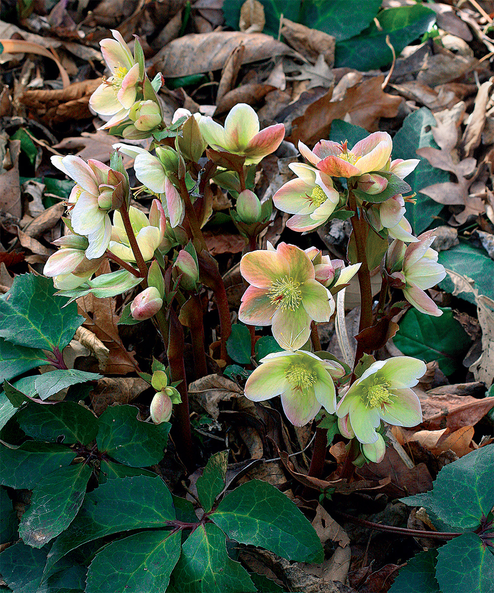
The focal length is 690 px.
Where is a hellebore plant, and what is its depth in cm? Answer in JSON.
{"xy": [268, 273], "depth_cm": 48.2}
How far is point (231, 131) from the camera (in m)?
0.542
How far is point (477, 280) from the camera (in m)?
0.728
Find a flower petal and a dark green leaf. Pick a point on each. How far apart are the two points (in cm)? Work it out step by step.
Flower petal: at (263, 267), depth ≈ 48.0 cm
Dark green leaf: at (115, 512), depth ≈ 50.6 cm
Difference across the image ≈ 20.8 cm
Depth difference = 50.6 - 48.0 = 2.6 cm
Distance = √(difference across the image² + depth difference²) = √(20.8² + 2.6²) = 21.0 cm
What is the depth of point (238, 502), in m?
0.515
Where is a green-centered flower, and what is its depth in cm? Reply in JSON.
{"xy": [283, 293], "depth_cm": 47.6}
